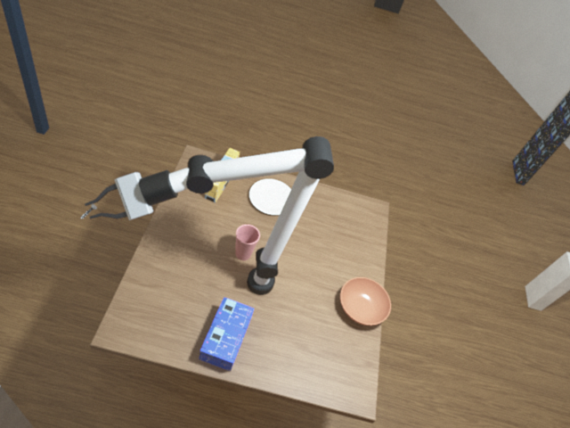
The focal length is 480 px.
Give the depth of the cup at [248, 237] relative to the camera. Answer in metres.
1.52 m
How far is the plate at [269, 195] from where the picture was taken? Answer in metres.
1.71 m
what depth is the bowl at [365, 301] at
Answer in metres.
1.52 m
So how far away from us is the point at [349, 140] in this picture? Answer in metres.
2.92 m
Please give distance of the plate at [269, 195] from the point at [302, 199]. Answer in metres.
0.59 m
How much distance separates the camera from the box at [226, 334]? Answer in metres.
1.30 m
